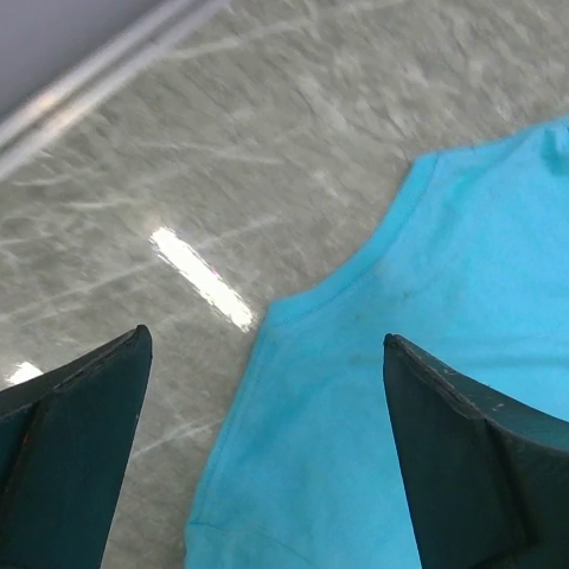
- my fingertips and the teal t-shirt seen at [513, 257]: how far apart?
- Roughly 26.6 cm
